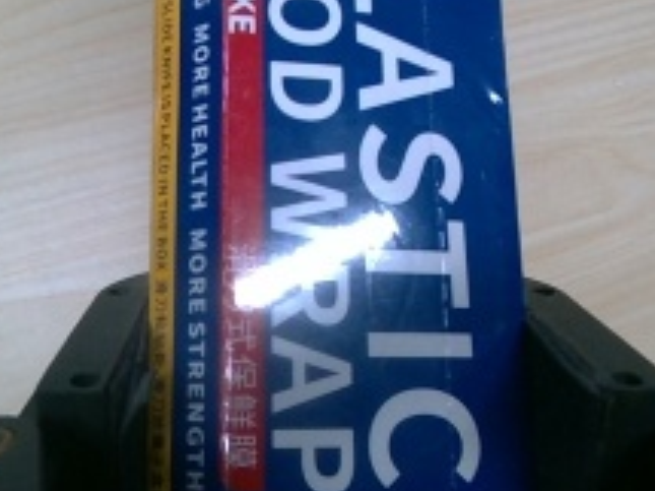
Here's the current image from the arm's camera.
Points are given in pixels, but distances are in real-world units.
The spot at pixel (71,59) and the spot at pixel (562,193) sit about 19 cm from each other.
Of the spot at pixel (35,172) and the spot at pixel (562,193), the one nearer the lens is the spot at pixel (35,172).
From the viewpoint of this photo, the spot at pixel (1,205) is 22 cm away.
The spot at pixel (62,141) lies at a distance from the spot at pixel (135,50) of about 4 cm.
